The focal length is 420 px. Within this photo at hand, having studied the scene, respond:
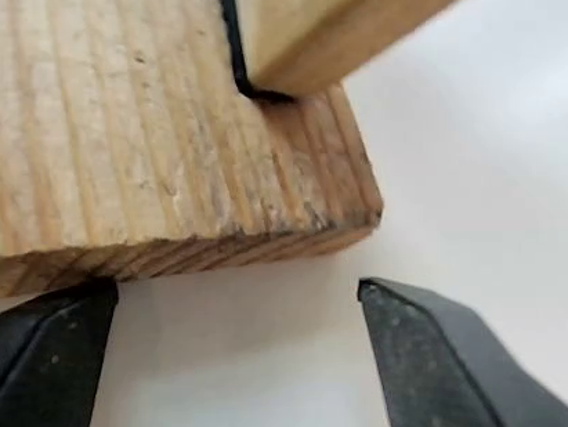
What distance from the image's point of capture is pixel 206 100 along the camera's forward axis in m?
0.09

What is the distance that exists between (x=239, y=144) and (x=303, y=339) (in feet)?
0.17

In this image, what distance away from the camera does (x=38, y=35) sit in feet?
0.27

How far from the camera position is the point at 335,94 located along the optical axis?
0.376 ft

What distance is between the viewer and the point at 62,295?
0.08 m

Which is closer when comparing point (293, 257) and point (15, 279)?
point (15, 279)

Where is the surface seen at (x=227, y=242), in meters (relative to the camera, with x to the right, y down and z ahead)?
(-0.012, 0.006, 0.089)

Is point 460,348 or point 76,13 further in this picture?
point 76,13

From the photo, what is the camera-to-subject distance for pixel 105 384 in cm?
8.4

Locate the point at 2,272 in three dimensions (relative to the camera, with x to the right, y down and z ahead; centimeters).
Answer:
(-4.9, 1.0, 7.0)

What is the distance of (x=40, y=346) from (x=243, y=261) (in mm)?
52

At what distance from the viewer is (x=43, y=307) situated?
0.227 ft

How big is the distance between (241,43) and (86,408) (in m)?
0.09

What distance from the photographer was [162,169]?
0.08 m

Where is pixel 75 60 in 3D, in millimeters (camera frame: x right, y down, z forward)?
(-40, -29, 82)

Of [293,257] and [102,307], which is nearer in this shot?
[102,307]

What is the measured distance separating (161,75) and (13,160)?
0.04m

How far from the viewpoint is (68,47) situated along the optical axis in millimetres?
83

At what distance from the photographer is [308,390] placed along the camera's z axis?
102 millimetres

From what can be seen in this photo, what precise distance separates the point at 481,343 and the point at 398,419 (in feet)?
0.08
